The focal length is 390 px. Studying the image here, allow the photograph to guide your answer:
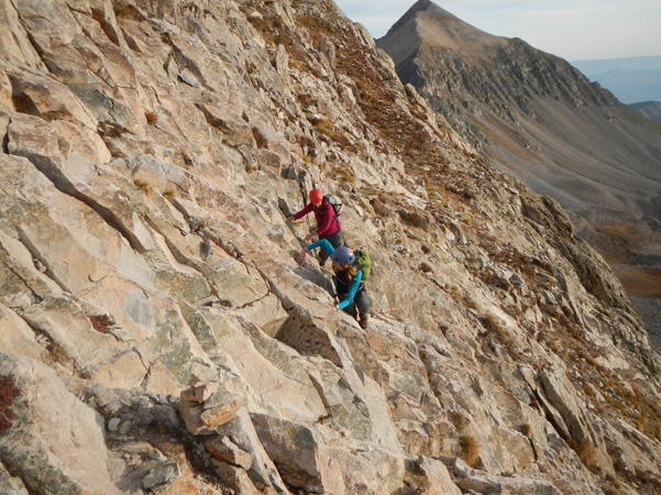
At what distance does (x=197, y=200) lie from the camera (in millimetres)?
11922

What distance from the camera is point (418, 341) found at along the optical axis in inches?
599

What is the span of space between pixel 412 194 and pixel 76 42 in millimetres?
24844

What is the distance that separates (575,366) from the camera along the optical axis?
25422 millimetres

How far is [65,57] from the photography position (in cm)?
1212

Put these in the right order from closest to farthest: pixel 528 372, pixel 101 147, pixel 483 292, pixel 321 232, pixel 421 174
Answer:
1. pixel 101 147
2. pixel 321 232
3. pixel 528 372
4. pixel 483 292
5. pixel 421 174

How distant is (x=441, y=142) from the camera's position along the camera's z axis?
4359 centimetres

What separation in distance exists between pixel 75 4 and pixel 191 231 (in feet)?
33.8

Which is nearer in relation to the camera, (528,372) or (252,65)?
(528,372)

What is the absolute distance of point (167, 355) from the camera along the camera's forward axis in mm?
7168

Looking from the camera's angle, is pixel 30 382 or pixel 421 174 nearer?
pixel 30 382

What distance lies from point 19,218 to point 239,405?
532 cm

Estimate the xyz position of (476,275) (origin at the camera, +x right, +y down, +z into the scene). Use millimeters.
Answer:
(9769, 1873, 26359)

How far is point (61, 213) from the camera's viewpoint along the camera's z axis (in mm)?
7781

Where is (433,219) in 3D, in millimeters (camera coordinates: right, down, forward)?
(7203, -1954, 27500)

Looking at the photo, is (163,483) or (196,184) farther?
(196,184)

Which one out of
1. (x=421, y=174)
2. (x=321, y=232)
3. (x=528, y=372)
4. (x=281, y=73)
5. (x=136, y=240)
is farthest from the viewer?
(x=421, y=174)

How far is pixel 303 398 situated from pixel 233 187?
8.40 m

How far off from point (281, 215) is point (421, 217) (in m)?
12.9

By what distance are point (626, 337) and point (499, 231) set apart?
14241 mm

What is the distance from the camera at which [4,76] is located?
31.2ft

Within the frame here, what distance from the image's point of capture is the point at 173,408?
572 centimetres

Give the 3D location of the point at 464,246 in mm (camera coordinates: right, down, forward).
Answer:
(9349, -38, 27500)
